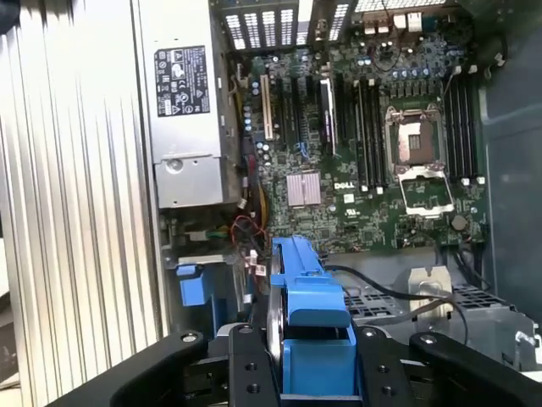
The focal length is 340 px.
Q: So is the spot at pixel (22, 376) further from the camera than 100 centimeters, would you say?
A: No.
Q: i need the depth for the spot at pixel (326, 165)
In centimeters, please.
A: 46.3 centimeters.
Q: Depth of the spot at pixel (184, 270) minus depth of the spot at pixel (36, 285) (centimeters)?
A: -18.0 centimeters.
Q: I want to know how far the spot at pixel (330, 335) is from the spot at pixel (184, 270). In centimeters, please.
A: 24.5 centimeters.
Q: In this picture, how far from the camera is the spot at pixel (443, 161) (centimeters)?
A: 45.5 centimeters.
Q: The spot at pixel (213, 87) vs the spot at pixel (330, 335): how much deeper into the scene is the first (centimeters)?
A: 21.1 centimeters.
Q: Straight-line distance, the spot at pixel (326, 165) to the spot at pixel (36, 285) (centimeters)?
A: 47.2 centimeters.
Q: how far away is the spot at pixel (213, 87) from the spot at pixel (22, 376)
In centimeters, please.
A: 53.2 centimeters.
